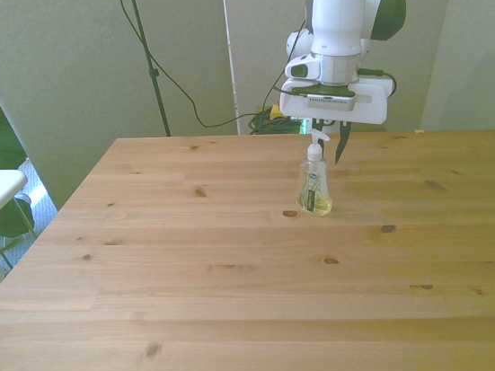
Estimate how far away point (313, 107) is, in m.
0.659
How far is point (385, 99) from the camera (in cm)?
61.3
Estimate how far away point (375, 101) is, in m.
0.621
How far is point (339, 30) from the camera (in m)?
0.559
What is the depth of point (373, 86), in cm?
60.9
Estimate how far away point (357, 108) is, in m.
0.635
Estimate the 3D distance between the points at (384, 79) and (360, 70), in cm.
4.4
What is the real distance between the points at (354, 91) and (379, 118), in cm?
6.7
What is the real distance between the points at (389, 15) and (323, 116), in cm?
20.5
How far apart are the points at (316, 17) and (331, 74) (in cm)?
9.3
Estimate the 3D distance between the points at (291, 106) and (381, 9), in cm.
22.8
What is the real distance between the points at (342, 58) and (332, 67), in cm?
2.1
